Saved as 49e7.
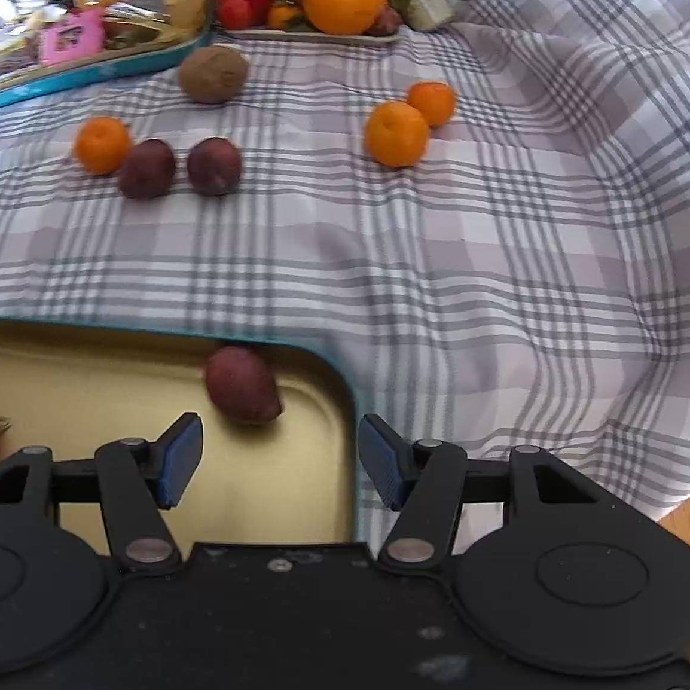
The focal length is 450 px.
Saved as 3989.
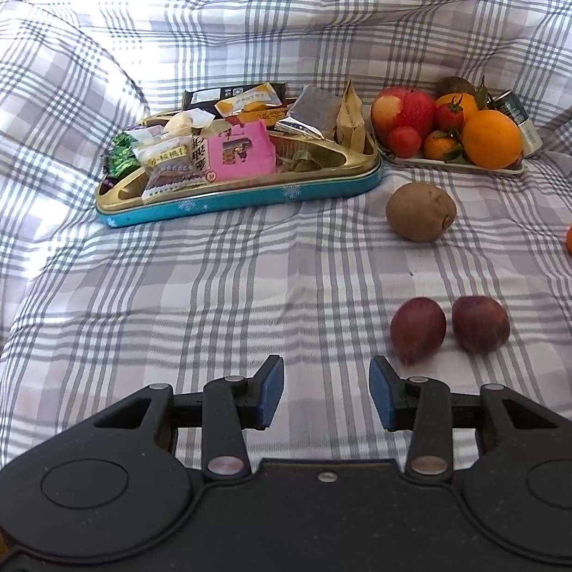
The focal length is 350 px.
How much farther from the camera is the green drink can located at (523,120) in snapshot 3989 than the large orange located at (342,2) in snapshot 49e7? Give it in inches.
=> 2.4
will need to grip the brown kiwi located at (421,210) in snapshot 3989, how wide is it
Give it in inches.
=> 2.0
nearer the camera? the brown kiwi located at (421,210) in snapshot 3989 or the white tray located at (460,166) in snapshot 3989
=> brown kiwi
